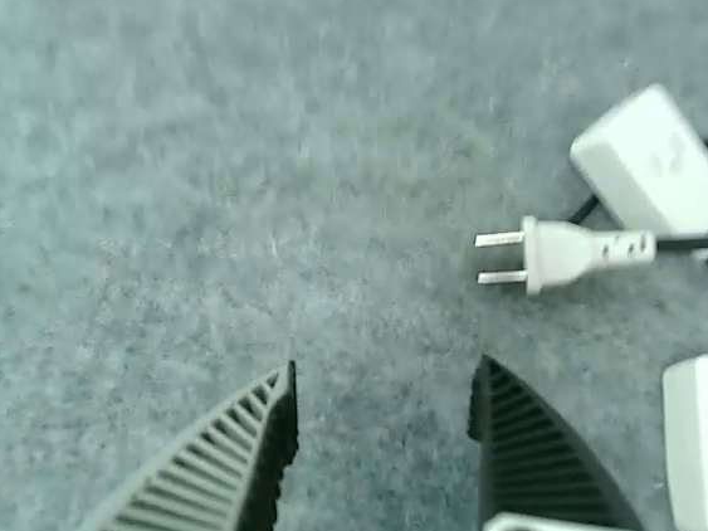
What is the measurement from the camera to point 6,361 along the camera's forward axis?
168mm

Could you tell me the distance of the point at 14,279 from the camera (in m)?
0.178

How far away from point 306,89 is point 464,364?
0.387ft

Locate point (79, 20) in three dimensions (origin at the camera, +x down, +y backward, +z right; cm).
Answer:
(-9.5, -22.4, -10.7)

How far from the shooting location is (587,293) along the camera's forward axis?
0.188 m

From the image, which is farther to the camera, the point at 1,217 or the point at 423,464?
the point at 1,217

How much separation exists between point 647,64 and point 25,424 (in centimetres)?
25.8

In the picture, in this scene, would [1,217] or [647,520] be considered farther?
[1,217]

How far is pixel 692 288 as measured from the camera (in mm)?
192

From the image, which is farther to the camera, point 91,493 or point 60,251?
point 60,251

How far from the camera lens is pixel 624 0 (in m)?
0.250

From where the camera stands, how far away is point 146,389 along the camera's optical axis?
16.7 cm

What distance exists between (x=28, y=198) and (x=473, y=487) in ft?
0.553

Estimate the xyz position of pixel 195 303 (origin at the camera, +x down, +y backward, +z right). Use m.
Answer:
(0.012, -0.178, -0.050)

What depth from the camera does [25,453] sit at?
0.157 meters

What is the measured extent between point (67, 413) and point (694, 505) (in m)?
0.175

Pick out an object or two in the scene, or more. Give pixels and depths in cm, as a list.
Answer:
- white two-prong plug (565, 254): 17.6 cm

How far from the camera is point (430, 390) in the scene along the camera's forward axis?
17.2 cm
